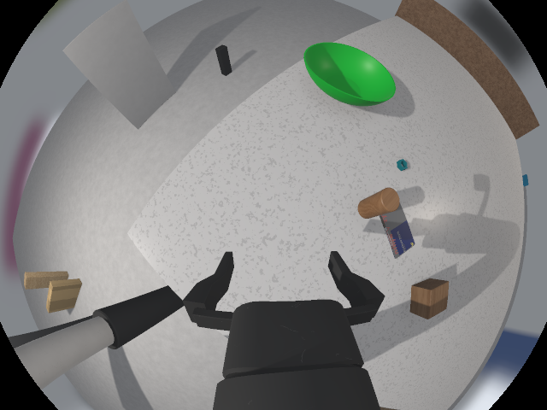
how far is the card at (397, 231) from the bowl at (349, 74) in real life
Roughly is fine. approx. 35 cm
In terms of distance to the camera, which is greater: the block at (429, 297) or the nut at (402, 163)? the nut
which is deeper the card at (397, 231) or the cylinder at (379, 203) the card
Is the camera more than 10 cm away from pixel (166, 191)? yes
